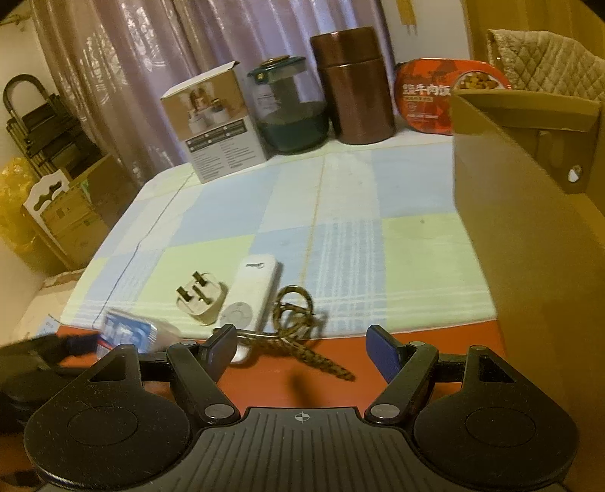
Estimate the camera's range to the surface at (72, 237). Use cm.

95.4cm

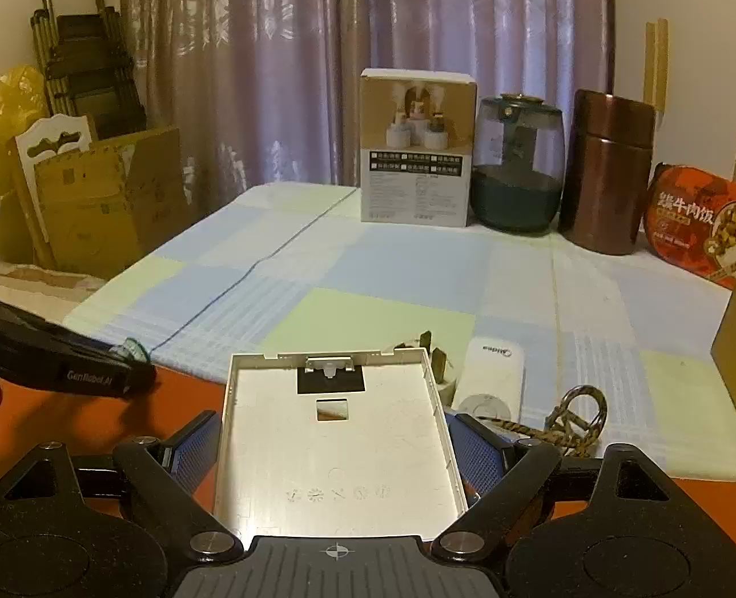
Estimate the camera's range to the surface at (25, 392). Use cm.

24.9cm

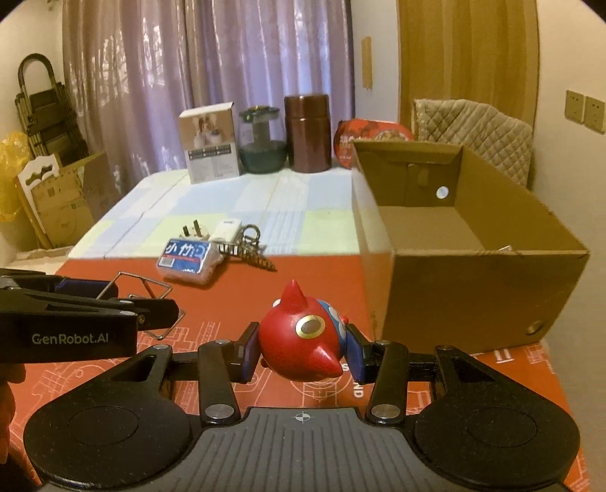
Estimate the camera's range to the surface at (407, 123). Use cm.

67.7cm

